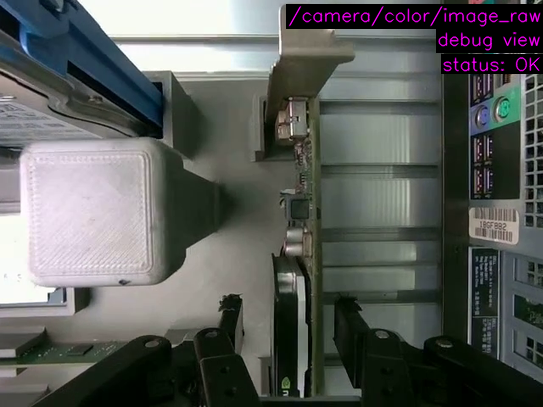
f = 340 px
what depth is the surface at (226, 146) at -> Roughly 203 mm.
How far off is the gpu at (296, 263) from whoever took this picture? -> Roughly 135 mm.
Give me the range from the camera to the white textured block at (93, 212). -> Roughly 61 mm.
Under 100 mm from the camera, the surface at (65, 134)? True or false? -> False.
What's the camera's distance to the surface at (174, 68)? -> Roughly 206 mm.
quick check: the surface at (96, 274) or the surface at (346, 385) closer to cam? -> The surface at (96, 274).
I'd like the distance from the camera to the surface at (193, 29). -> Roughly 205 mm.
